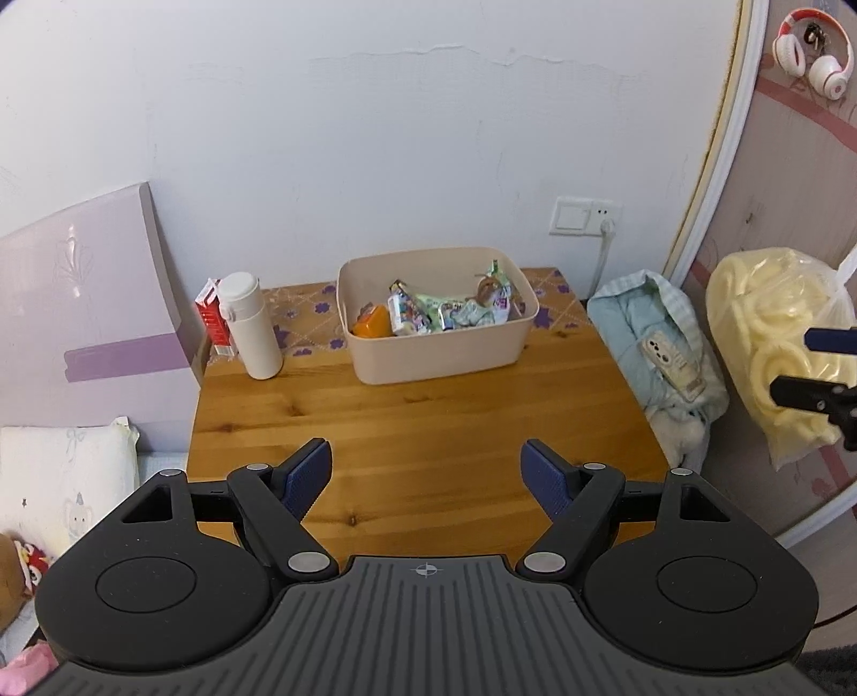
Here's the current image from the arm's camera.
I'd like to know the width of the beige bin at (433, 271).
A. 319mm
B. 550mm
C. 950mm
A
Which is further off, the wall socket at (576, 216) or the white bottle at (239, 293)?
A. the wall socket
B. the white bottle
A
